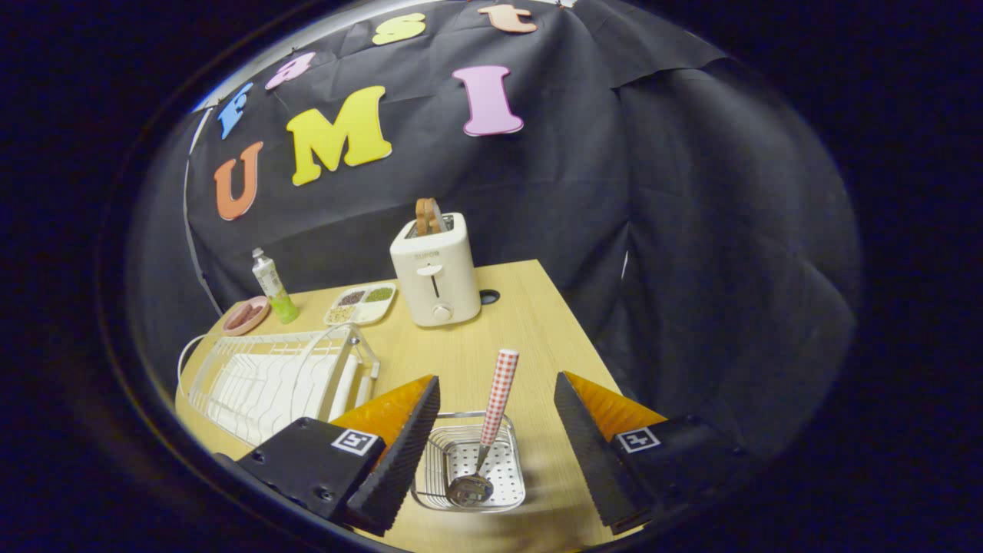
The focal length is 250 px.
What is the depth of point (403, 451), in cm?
6.9
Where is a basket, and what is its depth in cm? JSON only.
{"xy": [451, 442], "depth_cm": 19.1}
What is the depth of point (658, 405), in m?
0.568
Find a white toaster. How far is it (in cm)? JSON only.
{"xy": [431, 256], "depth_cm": 34.0}
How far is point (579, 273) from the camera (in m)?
0.801
